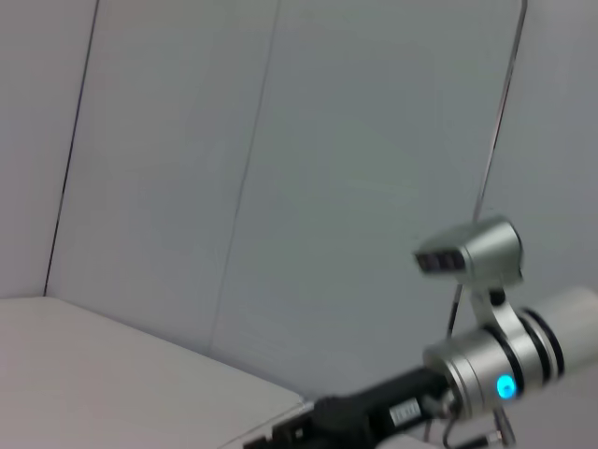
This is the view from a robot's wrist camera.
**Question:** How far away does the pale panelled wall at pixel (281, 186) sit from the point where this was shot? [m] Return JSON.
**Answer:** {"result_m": 0.906}

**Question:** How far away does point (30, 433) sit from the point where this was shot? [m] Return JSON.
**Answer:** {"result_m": 0.589}

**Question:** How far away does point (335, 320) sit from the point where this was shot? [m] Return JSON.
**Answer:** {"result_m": 0.861}

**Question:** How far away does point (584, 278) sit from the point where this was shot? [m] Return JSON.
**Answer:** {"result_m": 0.722}

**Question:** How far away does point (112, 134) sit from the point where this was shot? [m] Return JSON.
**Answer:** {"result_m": 1.051}

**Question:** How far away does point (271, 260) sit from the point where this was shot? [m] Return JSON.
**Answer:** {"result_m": 0.911}

